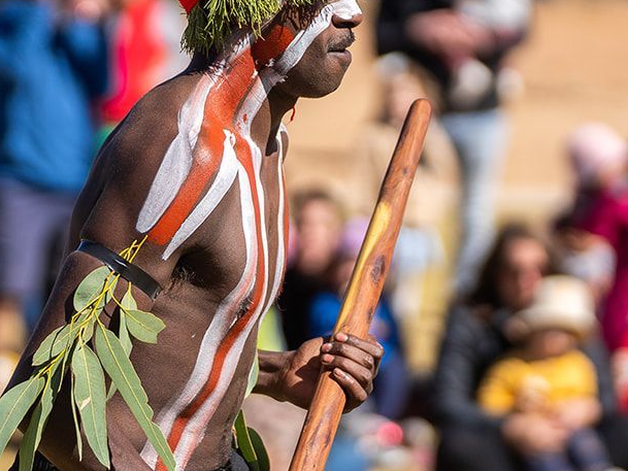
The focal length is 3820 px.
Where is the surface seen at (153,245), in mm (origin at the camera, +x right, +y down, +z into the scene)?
(-246, 16, 5856)

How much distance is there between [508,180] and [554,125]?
7.05 metres

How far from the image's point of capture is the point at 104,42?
16.1 metres

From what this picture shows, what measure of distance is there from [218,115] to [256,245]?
215mm

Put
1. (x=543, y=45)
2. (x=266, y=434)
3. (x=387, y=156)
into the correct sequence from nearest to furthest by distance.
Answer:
(x=266, y=434)
(x=387, y=156)
(x=543, y=45)

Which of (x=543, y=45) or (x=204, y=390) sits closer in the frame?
(x=204, y=390)

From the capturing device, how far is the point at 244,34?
6178mm

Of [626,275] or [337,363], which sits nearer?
[337,363]

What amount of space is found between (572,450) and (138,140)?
8.91m

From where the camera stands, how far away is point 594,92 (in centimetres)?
4933

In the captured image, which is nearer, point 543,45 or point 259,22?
point 259,22

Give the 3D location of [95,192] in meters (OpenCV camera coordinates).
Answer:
(-0.34, -0.07, 5.97)

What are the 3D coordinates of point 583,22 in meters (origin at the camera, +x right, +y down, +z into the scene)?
(4.07, -3.23, 57.83)

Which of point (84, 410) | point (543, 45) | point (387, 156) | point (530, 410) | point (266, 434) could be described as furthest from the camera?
point (543, 45)

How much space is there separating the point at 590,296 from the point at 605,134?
2.58m

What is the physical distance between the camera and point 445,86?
18272 millimetres

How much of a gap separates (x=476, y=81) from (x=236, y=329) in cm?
1210

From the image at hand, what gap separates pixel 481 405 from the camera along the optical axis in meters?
15.1

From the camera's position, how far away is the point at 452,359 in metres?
15.2

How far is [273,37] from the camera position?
243 inches

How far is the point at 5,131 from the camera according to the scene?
50.9 ft

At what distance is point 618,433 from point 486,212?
368 cm

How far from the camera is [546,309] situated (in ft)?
48.7
